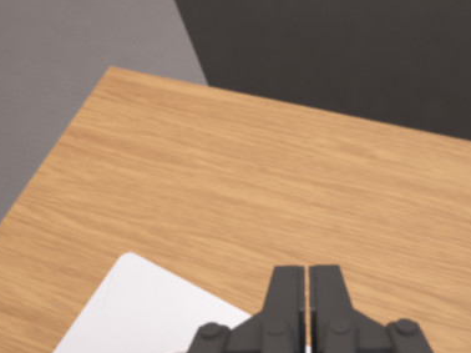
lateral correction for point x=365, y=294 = Right.
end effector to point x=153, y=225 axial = 29.7 cm.
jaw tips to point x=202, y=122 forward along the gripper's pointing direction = 39.1 cm.
